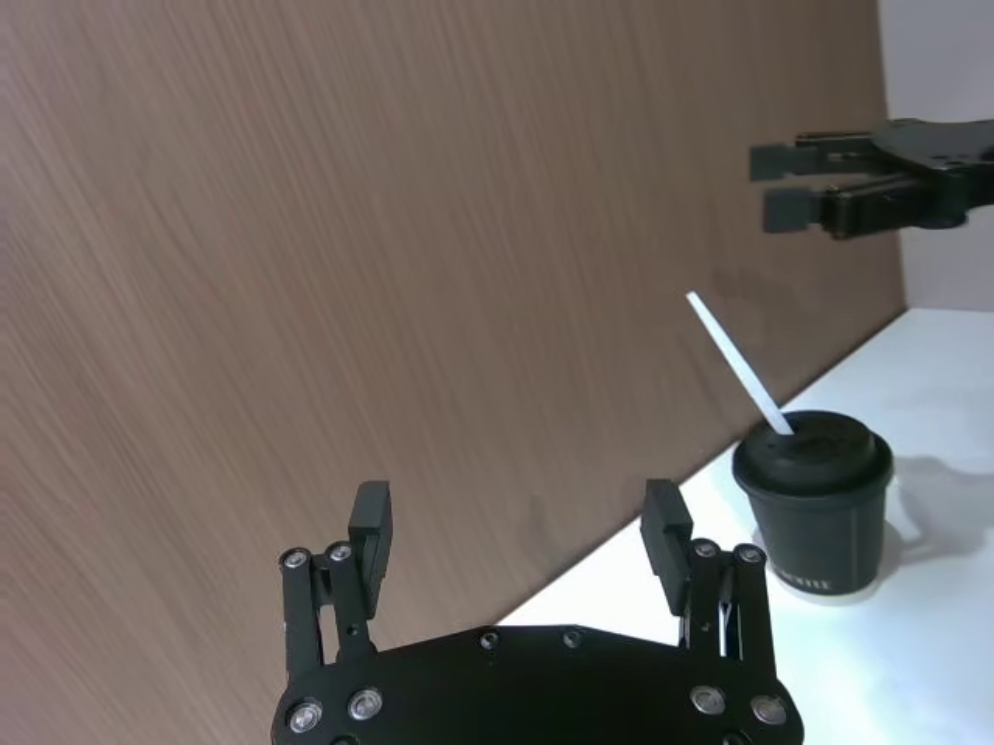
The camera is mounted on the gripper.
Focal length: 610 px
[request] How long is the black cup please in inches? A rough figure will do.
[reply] 4 in
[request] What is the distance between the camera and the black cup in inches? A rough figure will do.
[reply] 14 in
